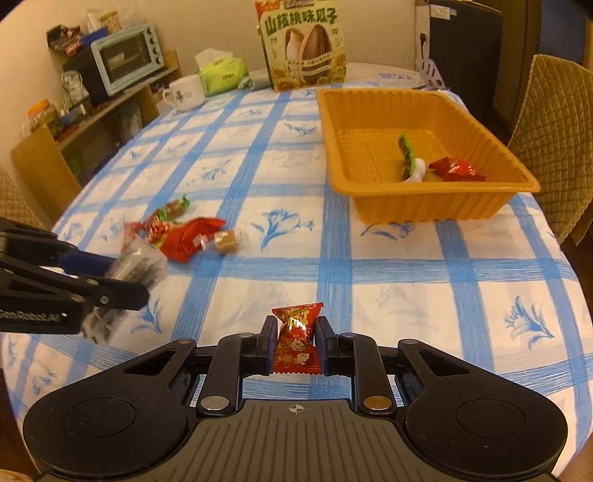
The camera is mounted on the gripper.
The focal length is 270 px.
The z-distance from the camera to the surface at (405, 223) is 27 centimeters.
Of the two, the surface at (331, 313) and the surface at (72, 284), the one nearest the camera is the surface at (72, 284).
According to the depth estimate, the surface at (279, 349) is 13 centimeters from the camera.
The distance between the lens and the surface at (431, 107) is 37 centimeters.
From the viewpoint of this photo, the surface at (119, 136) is 120 centimeters away.
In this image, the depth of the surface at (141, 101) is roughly 105 centimeters.
